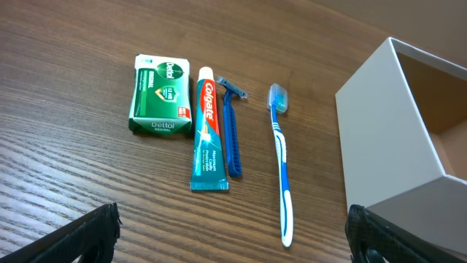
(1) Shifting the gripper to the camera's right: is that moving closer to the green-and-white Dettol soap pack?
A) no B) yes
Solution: A)
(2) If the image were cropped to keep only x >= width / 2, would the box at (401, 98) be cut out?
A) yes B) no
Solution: B)
